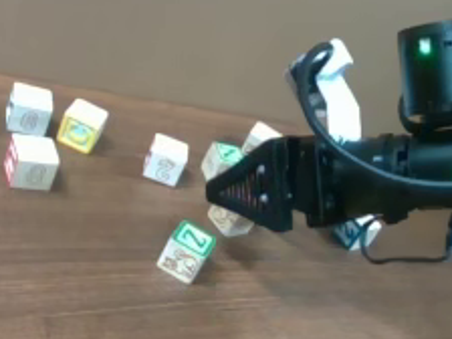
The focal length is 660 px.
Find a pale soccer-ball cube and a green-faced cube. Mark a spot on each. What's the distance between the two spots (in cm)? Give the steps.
Pale soccer-ball cube: pixel (31, 160), depth ≈ 47.4 cm
Green-faced cube: pixel (188, 249), depth ≈ 48.4 cm
Offset in the image plane ≈ 13.0 cm
Depth offset = 48.4 - 47.4 = 1.0 cm
Straight-line distance = √(offset in the image plane² + depth offset²) = √(13.0² + 1.0²) = 13.0 cm
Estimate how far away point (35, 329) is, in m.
0.40
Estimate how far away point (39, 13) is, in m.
0.57
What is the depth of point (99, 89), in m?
0.65
